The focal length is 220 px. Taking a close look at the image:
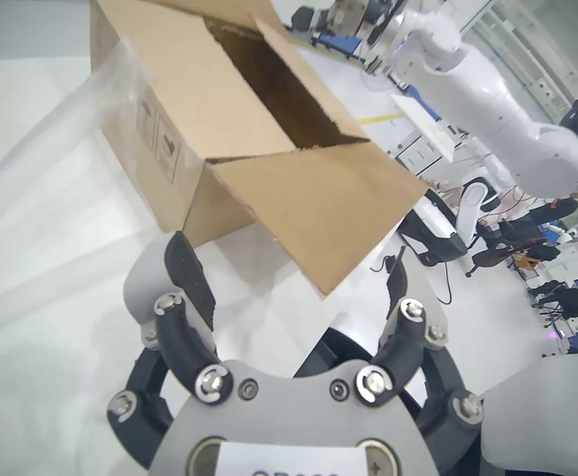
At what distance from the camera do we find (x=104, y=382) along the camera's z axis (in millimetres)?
181

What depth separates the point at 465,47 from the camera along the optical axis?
0.31 metres

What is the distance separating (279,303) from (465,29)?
24.927ft

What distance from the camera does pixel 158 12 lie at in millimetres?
210

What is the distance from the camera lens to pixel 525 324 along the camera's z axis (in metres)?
2.58

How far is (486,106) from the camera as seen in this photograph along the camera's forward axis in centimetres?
32.5

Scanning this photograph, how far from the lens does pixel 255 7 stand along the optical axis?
0.33 m

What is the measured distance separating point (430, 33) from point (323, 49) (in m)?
4.42

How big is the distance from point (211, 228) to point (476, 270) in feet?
10.59

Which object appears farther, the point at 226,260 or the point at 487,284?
the point at 487,284

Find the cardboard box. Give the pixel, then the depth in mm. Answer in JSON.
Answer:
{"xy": [217, 103], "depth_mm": 191}

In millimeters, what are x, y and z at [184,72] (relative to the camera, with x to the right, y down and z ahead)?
(-101, -151, 187)

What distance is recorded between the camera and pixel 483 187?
1.48 meters

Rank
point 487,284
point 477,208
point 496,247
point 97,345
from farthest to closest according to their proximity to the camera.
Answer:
point 487,284 > point 496,247 > point 477,208 > point 97,345

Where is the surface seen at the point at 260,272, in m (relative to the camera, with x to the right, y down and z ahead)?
(-0.051, 0.051, 0.323)

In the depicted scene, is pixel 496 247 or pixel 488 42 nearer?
pixel 496 247

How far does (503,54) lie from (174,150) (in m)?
7.90

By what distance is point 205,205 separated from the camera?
202 mm
